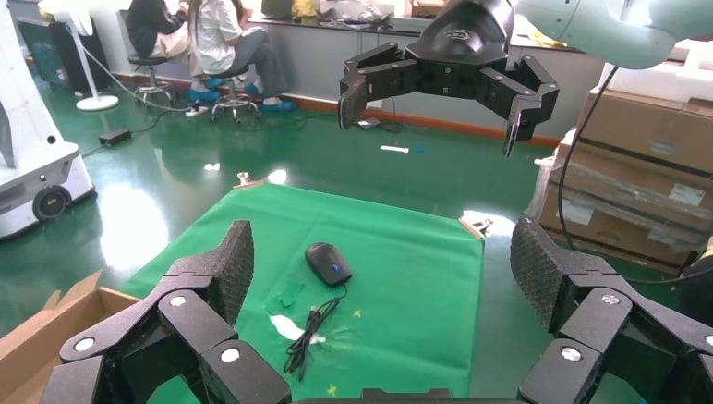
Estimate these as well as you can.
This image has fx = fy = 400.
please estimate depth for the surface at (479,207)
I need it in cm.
The surface at (479,207) sits about 247.1 cm away.
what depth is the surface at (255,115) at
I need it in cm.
358.2 cm from the camera.
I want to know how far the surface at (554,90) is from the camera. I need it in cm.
It's 29.2 cm away.
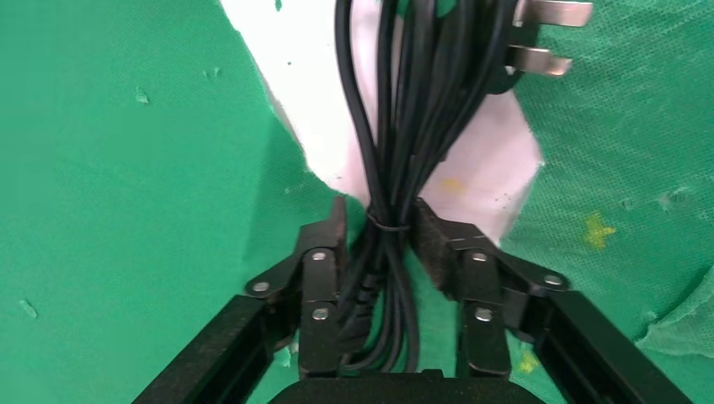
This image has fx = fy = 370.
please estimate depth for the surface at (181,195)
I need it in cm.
The surface at (181,195) sits about 18.7 cm away.
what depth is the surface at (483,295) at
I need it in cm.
10.1 cm from the camera.
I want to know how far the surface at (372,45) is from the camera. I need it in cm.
It's 14.3 cm away.
